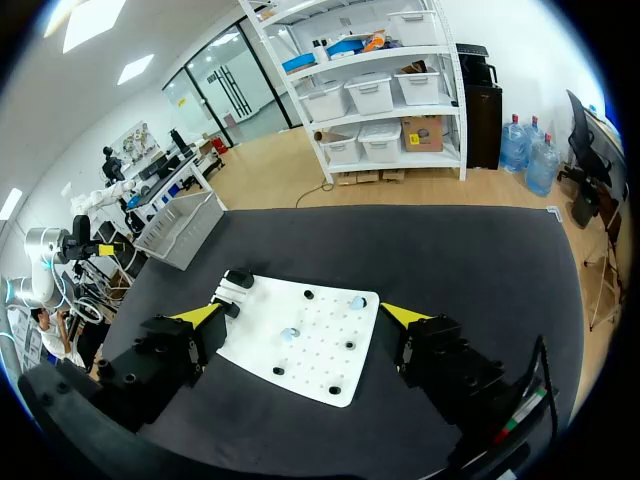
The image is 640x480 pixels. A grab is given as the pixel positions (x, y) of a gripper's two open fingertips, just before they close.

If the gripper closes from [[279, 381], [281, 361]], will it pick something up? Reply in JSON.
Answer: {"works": true}

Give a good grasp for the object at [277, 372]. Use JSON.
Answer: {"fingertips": [[280, 382], [281, 360]]}

